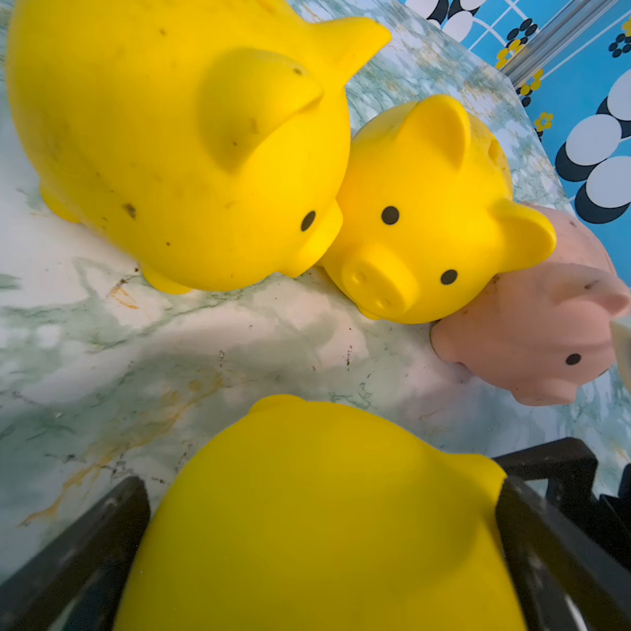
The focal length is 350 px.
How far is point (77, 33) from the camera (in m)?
0.087
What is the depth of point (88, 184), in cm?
10.3
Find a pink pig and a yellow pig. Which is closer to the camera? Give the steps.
Pink pig: at (530, 334), depth ≈ 19.3 cm
Yellow pig: at (180, 106), depth ≈ 9.0 cm
Comparison: 9.0 < 19.3
Closer: yellow pig
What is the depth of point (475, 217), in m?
0.152
